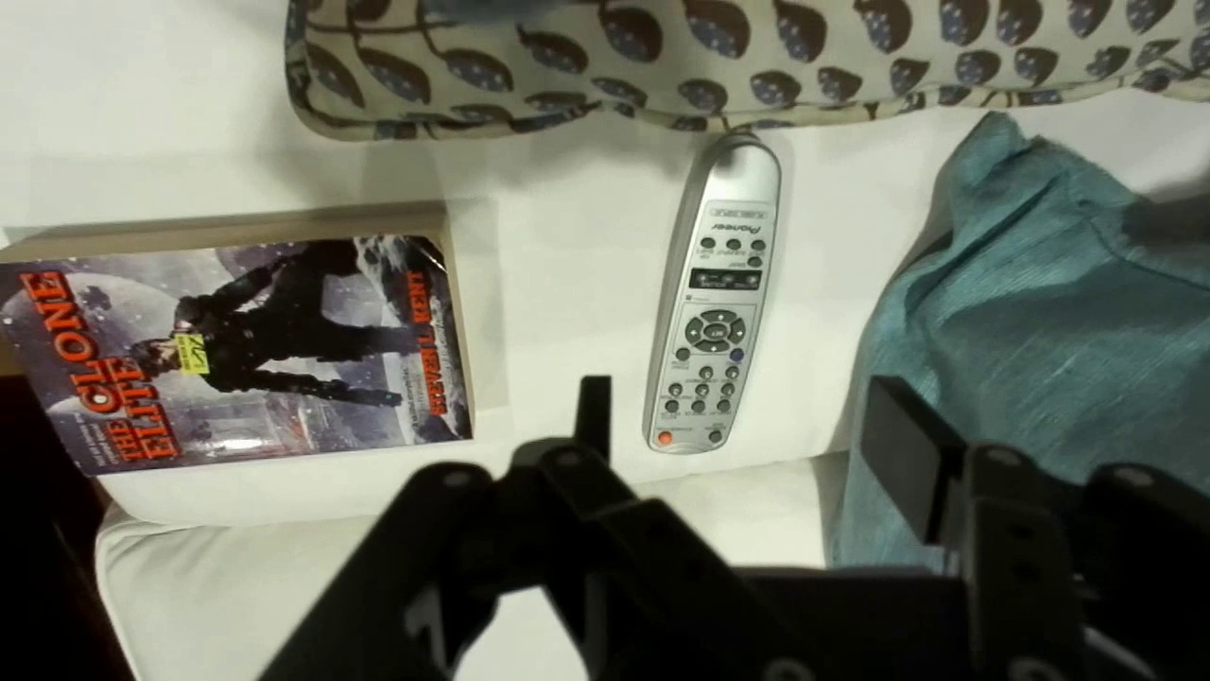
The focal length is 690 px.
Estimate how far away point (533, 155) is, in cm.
29.8
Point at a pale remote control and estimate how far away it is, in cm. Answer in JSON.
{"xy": [720, 253], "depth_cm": 31.7}
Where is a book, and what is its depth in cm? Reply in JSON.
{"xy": [241, 339], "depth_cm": 28.7}
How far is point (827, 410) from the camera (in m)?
0.396
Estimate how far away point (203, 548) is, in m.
0.406
